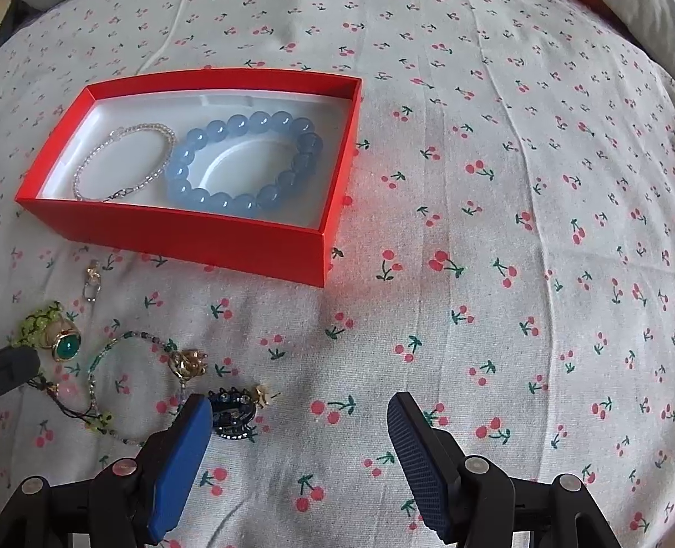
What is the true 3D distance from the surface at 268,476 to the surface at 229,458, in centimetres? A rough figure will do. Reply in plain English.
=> Approximately 2 centimetres.
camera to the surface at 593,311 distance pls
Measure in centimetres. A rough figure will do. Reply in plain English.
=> Roughly 16 centimetres from the viewpoint.
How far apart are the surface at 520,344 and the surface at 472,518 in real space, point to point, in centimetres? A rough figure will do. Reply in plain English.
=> Close to 12 centimetres.
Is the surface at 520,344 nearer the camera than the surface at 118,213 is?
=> Nope
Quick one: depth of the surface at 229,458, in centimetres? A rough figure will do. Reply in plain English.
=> Around 13 centimetres.
